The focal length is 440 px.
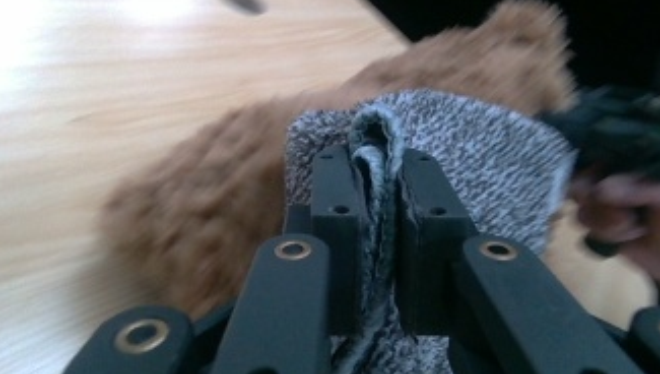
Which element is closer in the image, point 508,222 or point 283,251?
point 283,251

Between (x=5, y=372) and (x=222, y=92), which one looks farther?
(x=222, y=92)

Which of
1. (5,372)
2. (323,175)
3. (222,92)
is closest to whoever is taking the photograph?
(323,175)

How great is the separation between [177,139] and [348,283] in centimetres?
22.3

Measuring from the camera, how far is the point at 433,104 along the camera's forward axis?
12.4 cm

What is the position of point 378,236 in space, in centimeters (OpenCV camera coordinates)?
(1.1, 1.1, 9.6)

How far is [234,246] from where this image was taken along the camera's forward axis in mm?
183

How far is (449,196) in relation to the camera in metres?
0.088

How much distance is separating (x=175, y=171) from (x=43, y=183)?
0.067 meters

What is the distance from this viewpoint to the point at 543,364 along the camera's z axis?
0.051 metres

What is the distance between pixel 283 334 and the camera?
0.057 metres

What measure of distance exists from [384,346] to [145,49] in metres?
0.300

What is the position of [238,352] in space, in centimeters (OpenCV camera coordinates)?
(-1.1, 2.0, 5.4)

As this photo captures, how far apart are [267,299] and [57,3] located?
332 mm

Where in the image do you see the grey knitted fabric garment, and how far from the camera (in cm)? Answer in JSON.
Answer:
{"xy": [482, 151], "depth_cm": 12.7}

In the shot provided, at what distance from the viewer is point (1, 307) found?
0.172 metres

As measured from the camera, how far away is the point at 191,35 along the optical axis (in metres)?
0.362

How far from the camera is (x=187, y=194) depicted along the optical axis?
0.195 m
